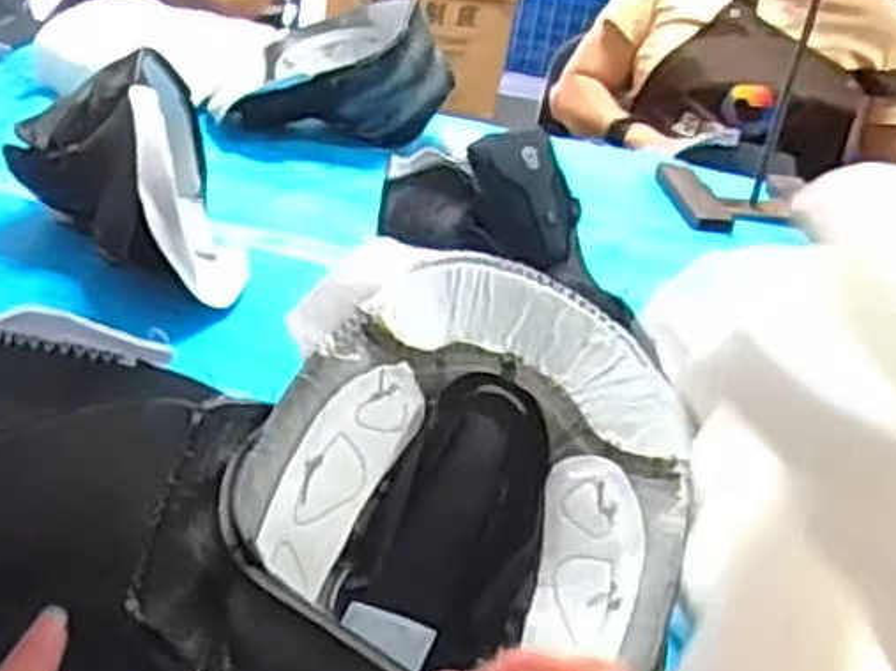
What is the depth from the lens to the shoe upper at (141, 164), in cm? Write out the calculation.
Edge pixels: (85, 81), (230, 308)
True size parallel to the image plane: about 22.2 cm
Size in pixels = sqrt((230 - 85)^2 + (308 - 81)^2) = 269 px
Focal length: about 1150 px
Distance = focal length * true size / size in pixels = 1150 * 22.2 / 269 = 94.9 cm
